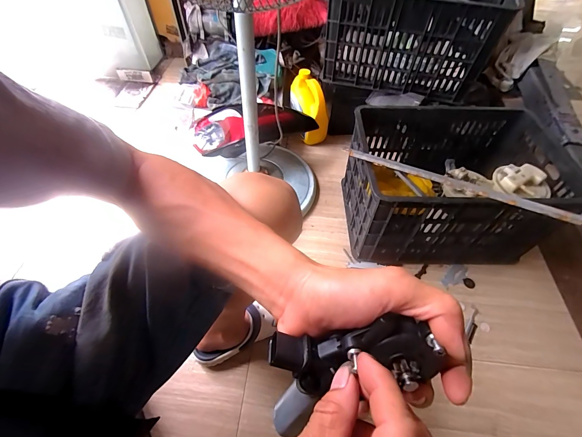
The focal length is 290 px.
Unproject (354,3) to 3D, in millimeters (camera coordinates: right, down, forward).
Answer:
(169, -568, 773)

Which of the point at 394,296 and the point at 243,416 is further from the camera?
the point at 243,416

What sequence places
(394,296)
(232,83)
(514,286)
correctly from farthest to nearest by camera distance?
(232,83)
(514,286)
(394,296)

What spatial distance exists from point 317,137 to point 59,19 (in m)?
1.269

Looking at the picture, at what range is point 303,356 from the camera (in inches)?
7.69

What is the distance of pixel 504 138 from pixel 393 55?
1.374 ft

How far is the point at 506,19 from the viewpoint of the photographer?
722 mm

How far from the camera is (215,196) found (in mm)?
286

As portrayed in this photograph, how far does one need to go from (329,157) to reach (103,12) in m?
1.209

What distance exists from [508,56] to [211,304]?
177.1 centimetres

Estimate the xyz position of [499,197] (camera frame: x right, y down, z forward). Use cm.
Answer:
(38.7, -4.0, 54.4)

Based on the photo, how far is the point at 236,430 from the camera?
1.944 ft

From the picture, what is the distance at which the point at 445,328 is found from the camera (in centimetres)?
16.7

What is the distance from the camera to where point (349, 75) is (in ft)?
3.188

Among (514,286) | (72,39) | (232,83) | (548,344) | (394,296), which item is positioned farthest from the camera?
(72,39)

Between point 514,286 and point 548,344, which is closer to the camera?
point 548,344

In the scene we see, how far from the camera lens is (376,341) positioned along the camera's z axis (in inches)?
7.39

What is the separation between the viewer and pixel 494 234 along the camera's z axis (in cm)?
72.8

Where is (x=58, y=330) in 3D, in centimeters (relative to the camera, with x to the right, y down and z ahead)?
(-24.9, 11.9, 31.3)

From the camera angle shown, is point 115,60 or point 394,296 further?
point 115,60

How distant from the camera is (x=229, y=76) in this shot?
1.012 meters

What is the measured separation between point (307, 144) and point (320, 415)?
104.0 cm

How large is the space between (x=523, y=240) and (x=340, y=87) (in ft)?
2.289
